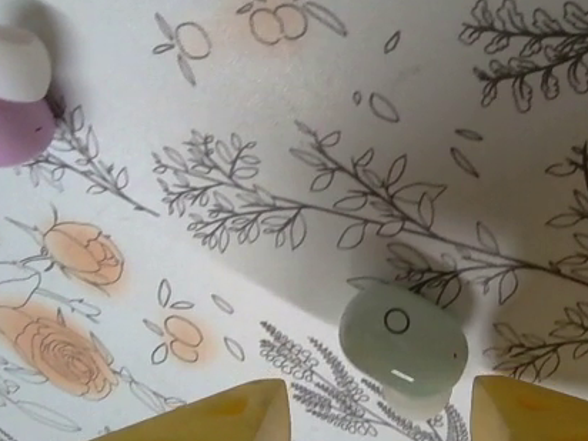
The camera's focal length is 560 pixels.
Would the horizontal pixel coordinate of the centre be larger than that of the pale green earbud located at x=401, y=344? no
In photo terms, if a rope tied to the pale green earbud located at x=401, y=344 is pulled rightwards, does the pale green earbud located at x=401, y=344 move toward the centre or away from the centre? away from the centre
